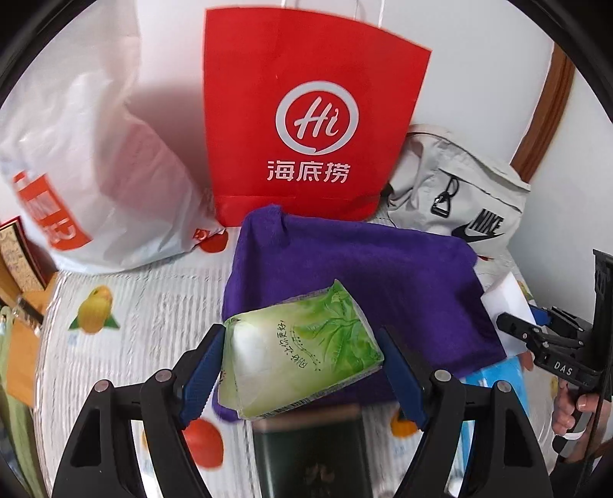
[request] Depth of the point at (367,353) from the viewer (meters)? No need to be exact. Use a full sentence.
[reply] The distance between the lens and the point at (367,353) is 0.10m.
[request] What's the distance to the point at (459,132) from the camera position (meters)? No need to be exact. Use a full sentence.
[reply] In this image, the depth of the point at (459,132) is roughly 0.35m.
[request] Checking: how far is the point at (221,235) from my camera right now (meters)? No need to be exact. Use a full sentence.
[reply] The image puts the point at (221,235) at a depth of 0.30m.
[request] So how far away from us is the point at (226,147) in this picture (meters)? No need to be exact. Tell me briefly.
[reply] The camera is separated from the point at (226,147) by 0.22m.
